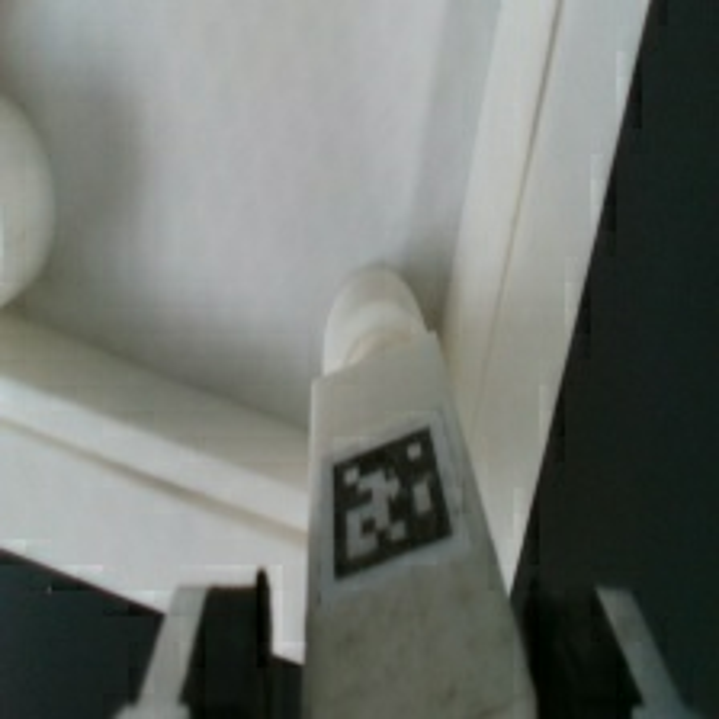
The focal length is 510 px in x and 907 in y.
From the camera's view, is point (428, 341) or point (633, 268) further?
point (633, 268)

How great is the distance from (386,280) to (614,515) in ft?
0.313

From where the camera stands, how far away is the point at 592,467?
0.569 ft

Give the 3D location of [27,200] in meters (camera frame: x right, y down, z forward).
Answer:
(-0.092, -0.024, 0.139)

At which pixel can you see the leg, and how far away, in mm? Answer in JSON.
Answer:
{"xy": [402, 483], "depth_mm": 94}

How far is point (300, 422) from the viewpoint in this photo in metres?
0.163

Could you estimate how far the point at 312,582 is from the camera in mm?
86

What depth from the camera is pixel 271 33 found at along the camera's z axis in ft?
0.470

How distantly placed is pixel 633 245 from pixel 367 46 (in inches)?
3.59

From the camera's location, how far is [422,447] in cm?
9.8

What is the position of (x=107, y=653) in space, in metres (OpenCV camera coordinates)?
(-0.089, 0.058, 0.175)

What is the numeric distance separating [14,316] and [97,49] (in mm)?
52

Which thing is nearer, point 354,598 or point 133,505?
point 354,598

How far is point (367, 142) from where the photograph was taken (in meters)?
0.150

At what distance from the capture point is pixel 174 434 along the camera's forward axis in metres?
0.139

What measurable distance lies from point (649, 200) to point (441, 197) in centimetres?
6.6

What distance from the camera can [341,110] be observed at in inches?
5.81

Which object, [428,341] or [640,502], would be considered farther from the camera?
[640,502]
